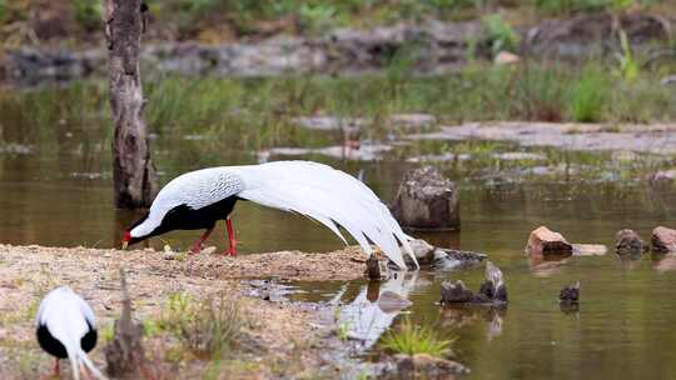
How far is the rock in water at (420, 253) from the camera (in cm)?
1989.1
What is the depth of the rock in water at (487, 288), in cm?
1735.9
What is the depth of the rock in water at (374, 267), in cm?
1909.4
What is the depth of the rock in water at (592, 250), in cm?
2131.2
